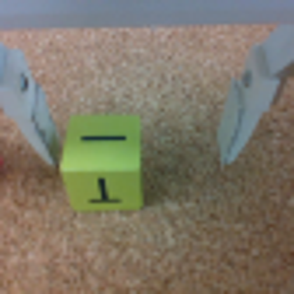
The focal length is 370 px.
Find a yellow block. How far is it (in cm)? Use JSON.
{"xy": [103, 162], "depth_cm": 15.3}
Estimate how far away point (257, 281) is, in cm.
15.6
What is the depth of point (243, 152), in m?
0.200
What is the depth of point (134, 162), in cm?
15.3
